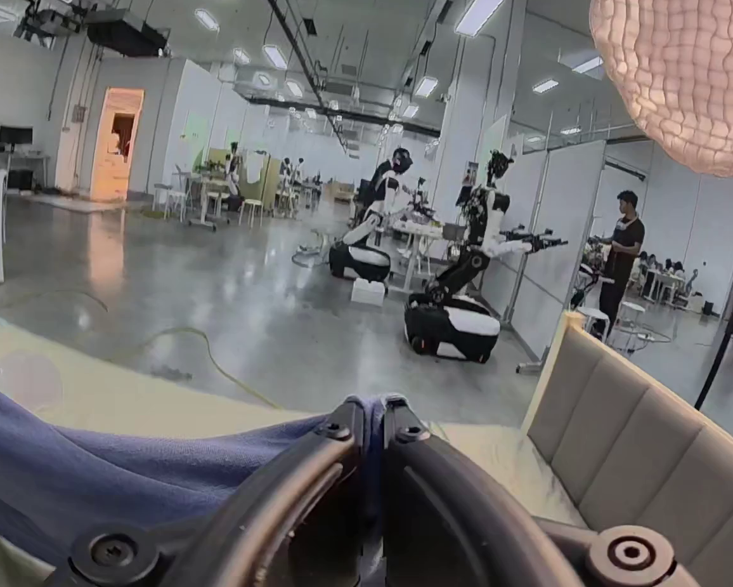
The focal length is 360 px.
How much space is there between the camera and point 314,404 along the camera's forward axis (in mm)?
1755

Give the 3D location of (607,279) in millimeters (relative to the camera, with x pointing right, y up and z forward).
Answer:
(2397, 82, 3067)

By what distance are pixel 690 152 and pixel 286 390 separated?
77.15 inches

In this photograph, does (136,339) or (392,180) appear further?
(392,180)

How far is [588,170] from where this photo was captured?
6.986 ft

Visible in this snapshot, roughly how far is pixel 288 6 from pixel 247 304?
5.372 metres

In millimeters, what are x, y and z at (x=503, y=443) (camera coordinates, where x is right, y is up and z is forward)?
(369, -421, 900)

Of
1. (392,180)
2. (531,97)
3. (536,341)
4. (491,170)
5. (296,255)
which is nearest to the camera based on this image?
(491,170)

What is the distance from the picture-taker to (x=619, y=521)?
0.518m

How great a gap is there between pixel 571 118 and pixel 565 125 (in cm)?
21.8

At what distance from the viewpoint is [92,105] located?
5.056 metres

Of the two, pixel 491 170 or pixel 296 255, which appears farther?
pixel 296 255

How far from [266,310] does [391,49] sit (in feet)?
19.700

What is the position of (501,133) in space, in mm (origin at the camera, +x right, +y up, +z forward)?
(1365, 1592, 3218)

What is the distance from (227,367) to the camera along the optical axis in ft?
6.243

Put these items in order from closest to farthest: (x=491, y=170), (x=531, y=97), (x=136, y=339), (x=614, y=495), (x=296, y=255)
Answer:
1. (x=614, y=495)
2. (x=136, y=339)
3. (x=491, y=170)
4. (x=296, y=255)
5. (x=531, y=97)

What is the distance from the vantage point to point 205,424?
78.1 centimetres

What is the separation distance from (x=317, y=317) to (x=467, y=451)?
2.127 metres

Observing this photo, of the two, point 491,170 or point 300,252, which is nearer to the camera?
point 491,170

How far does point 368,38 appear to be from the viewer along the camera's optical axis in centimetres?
584.9

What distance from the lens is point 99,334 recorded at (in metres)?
1.818

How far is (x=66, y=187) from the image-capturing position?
5.129m

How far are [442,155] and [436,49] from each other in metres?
2.219
